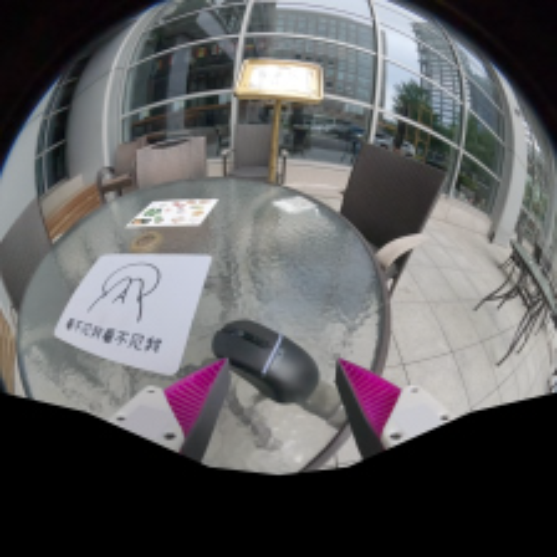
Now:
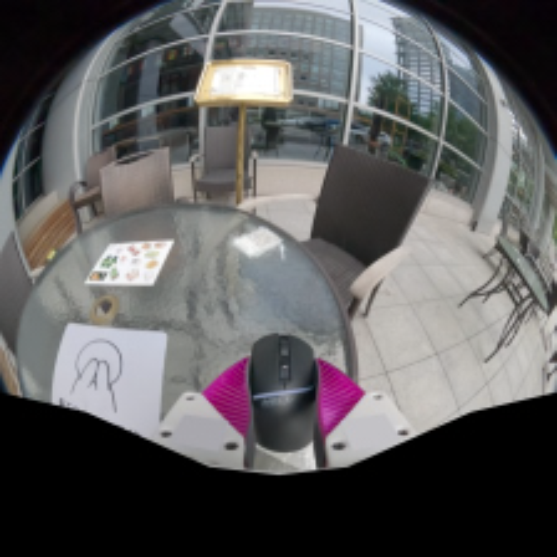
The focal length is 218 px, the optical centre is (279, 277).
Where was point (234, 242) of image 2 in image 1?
[274, 204]
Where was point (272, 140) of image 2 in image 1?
[299, 143]
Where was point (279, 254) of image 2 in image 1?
[314, 217]
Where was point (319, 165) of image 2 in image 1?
[344, 168]
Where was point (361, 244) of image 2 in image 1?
[383, 231]
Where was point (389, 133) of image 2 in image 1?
[412, 142]
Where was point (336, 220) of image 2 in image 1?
[361, 210]
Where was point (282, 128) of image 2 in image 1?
[309, 131]
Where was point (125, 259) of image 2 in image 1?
[170, 210]
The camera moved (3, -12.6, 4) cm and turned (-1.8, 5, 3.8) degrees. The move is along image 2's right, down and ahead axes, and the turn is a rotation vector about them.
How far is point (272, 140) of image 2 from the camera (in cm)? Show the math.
Same point in image 1: (299, 143)
Lens distortion: too large to triangulate
Depth by eye ≈ 248.7 cm
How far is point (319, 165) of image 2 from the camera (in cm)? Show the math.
Same point in image 1: (344, 168)
Lens distortion: too large to triangulate
Depth by eye ≈ 262.9 cm
